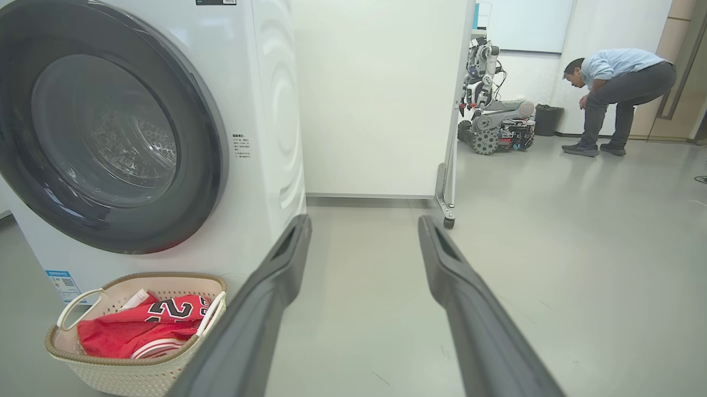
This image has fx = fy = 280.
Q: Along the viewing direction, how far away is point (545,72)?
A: 3.126 meters
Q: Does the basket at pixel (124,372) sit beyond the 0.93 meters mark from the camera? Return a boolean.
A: false
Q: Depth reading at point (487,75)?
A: 2.491 meters
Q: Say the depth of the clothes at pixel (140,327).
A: 0.555 meters
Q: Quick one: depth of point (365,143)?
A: 1.216 meters
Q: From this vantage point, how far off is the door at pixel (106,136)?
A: 0.580 meters
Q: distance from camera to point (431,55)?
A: 1.120 meters
